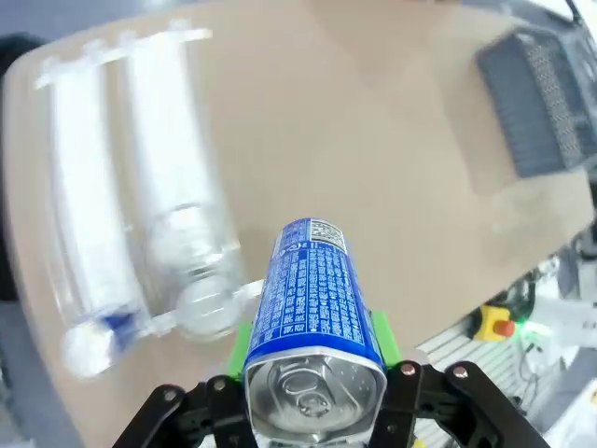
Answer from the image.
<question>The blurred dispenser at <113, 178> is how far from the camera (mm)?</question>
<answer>363mm</answer>
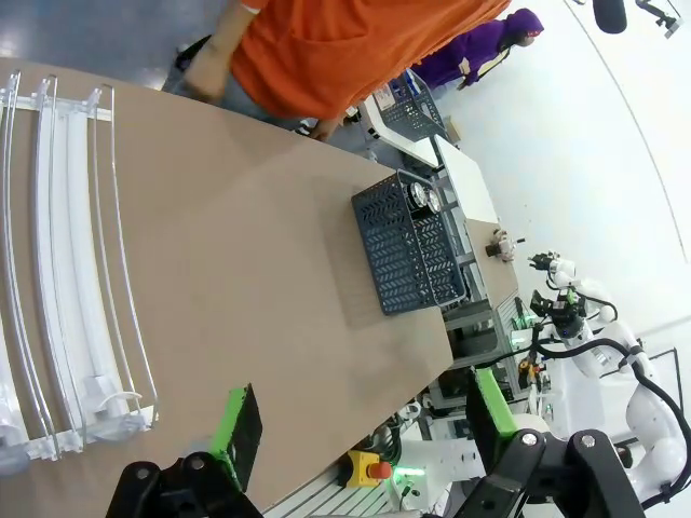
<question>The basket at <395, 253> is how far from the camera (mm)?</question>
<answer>795mm</answer>
